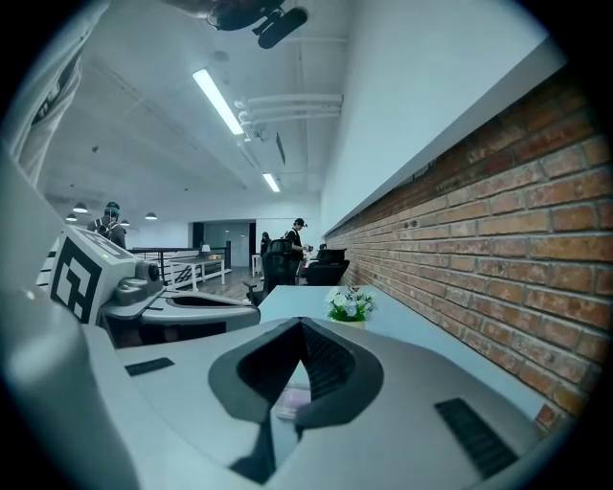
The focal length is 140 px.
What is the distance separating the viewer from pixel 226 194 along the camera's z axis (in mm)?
4534

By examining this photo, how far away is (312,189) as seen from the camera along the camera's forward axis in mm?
4743

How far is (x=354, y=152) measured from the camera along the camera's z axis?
1.094 meters

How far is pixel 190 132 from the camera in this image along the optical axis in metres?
1.887

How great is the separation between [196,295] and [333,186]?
240.3cm

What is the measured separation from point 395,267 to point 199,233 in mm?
6000

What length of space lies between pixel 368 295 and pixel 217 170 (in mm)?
4743

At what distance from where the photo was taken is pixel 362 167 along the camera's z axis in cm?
95.9

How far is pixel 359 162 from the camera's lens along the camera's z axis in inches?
39.79

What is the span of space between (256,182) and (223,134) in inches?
92.24

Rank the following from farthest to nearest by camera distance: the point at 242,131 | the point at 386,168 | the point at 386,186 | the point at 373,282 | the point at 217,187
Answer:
the point at 217,187 > the point at 242,131 > the point at 373,282 > the point at 386,186 > the point at 386,168

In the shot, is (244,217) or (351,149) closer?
(351,149)

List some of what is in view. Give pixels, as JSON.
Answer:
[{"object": "pink soap", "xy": [292, 402]}]

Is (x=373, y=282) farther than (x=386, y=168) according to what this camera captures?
Yes

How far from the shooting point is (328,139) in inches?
90.06

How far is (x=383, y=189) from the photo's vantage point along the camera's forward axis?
0.782 meters

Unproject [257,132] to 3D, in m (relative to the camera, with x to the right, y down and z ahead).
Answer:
(-0.731, -1.751, 1.829)

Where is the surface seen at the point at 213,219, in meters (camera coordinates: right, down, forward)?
(-3.228, -0.944, 4.568)
